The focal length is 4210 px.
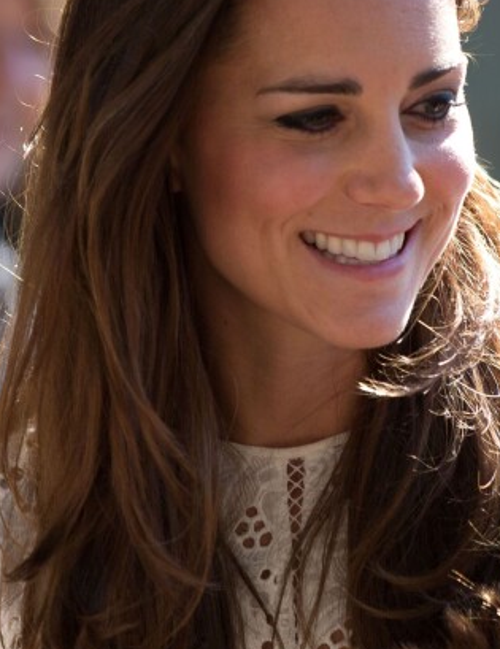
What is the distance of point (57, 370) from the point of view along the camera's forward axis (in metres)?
4.51

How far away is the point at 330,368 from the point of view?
457 centimetres

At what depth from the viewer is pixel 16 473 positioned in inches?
179

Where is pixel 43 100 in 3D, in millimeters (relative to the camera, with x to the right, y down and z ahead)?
(-225, -244, 4594)

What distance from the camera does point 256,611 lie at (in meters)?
4.51

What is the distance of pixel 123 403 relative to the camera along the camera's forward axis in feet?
14.5

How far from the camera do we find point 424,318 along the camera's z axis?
4.56 metres

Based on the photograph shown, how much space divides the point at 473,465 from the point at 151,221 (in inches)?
16.8

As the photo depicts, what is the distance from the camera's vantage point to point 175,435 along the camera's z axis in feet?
14.6

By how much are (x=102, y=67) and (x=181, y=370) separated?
1.29 feet

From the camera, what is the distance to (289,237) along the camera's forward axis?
4.21 m

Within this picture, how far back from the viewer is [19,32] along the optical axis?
724cm

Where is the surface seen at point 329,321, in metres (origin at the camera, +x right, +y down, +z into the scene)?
(0.08, 0.00, 4.21)

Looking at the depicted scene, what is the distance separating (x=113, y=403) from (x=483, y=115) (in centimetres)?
757

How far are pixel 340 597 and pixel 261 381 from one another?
278 mm

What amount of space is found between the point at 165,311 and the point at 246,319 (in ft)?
0.42

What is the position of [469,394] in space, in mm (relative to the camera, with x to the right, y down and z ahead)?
(233, 74, 4475)

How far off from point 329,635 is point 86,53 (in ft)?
2.22
